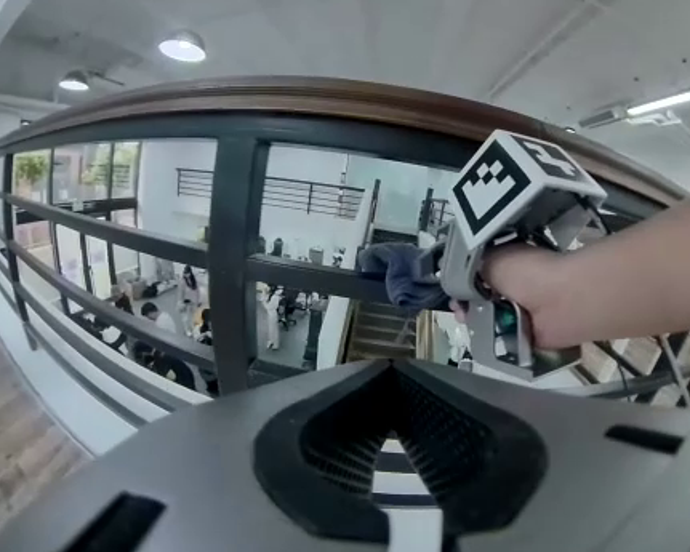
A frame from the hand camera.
### Okay, the spot at pixel (431,16) versus the spot at pixel (290,156): which one's closer to the camera?
spot at pixel (431,16)

### Checking: how far is the spot at pixel (290,156) from the spot at pixel (431,16) (feet)?
16.4

### From this vantage point, how far off is the spot at pixel (327,183) (feet)?
21.3

### State how much farther from the camera the spot at pixel (192,304) is than the spot at pixel (580,82). Measure in feet.
10.6

### What's the distance from my viewpoint to the spot at pixel (184,212) (feet)?
23.2

### Measure the spot at pixel (549,56) to the spot at pixel (192,304), straight line. Measure in feet.
26.6

